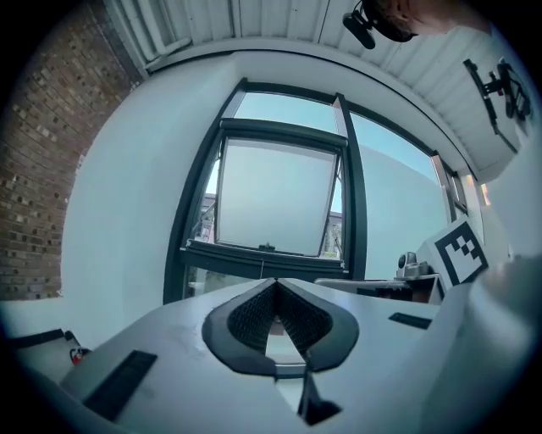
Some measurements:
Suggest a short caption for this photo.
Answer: Robot gripper facing an open window
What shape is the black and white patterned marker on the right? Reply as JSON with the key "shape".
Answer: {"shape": "square"}
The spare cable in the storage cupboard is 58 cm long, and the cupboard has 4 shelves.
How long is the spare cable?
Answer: 58 cm
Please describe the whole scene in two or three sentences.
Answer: A wide, fisheye view shows a dark gripper at the bottom, over a pale surface, facing a tall dark-framed window with one pane tilted open. There is a brick wall on the left and a white ribbed ceiling above. On the right is a white panel with a black and white square marker.
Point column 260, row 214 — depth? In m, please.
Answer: 0.888 m.
